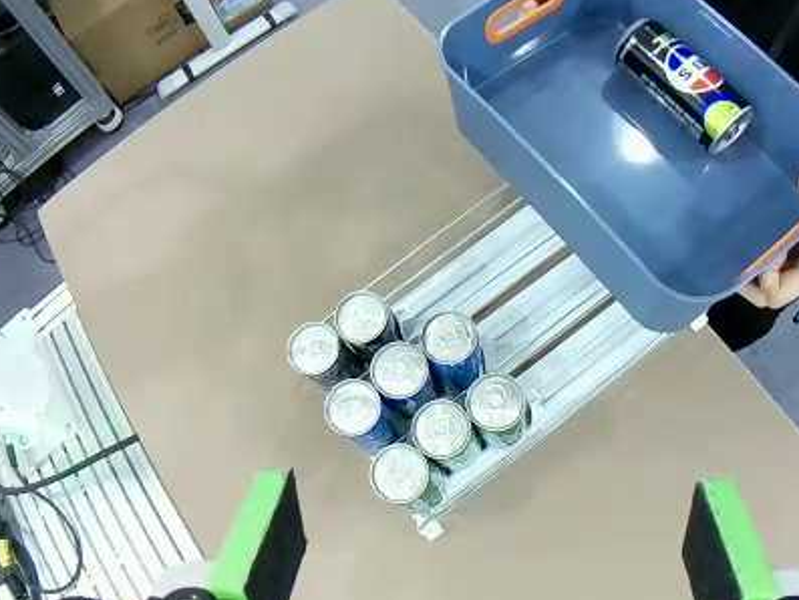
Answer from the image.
Would you mind estimating how wide the dark can at (x=399, y=365) is?
[A] 1.4 cm
[B] 2.1 cm
[C] 5.2 cm
[D] 3.3 cm
Answer: C
Camera distance of the blue bin?
[A] 207.5 cm
[B] 54.8 cm
[C] 106.6 cm
[D] 403.8 cm
Answer: B
If I'm looking through this camera, how far away is the dark can at (x=399, y=365)?
[A] 216.1 cm
[B] 34.6 cm
[C] 63.8 cm
[D] 117.4 cm
Answer: C
